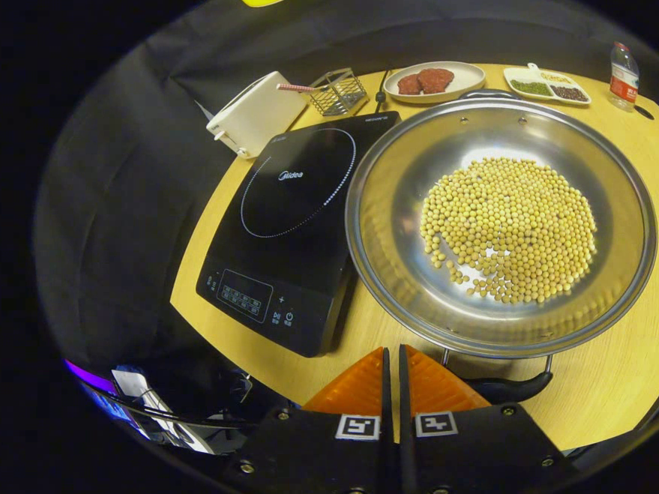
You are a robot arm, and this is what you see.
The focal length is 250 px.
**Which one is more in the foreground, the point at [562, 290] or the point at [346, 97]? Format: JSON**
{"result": "point at [562, 290]"}

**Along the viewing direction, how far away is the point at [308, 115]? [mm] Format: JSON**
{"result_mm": 520}

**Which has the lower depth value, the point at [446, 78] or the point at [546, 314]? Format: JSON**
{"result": "point at [546, 314]"}

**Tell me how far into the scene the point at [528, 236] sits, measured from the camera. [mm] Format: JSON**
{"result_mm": 163}

